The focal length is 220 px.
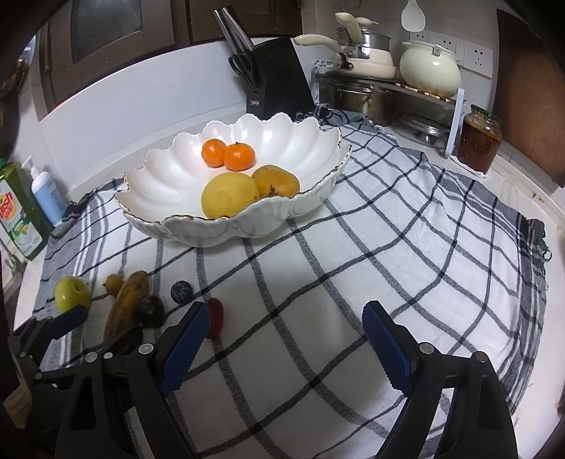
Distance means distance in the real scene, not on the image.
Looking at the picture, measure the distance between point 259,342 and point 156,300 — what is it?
9.3 centimetres

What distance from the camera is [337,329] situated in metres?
0.151

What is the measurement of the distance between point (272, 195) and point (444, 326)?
0.201 metres

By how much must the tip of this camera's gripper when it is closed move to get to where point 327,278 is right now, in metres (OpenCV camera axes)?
(0.035, -0.005, 0.055)

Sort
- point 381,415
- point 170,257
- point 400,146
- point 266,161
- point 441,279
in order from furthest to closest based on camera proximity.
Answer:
point 400,146 → point 266,161 → point 170,257 → point 441,279 → point 381,415

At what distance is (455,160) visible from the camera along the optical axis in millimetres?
352

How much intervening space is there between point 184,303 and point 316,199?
0.479ft

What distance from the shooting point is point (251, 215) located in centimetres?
14.9

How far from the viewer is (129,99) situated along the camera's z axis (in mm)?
305

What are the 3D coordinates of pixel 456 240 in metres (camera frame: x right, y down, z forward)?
(0.201, -0.002, 0.199)

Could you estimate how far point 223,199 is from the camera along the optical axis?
18.4cm

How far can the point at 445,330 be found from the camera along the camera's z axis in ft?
0.446

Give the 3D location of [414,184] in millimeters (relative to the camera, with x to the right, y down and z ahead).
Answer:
(192, -86, 277)

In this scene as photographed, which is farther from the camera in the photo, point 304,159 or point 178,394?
point 304,159

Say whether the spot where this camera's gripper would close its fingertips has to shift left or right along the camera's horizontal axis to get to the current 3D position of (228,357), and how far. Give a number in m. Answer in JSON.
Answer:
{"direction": "left", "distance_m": 0.043}

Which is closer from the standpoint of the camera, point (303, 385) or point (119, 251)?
point (303, 385)

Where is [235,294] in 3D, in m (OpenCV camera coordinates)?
(-0.043, 0.044, 0.178)

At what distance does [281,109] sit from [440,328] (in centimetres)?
49.6

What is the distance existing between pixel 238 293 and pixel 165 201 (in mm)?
178

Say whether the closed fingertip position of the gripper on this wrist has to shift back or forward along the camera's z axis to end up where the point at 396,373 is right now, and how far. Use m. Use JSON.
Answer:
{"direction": "back", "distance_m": 0.064}

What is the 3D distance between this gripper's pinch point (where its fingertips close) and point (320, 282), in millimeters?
59

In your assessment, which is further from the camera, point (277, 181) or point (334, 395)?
point (277, 181)

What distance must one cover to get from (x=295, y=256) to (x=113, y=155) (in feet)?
1.586

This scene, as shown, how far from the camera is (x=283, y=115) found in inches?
12.37

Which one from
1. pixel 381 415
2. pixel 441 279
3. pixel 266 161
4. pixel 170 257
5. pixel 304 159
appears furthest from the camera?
pixel 266 161

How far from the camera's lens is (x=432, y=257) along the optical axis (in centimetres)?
18.9

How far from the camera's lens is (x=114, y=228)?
0.255m
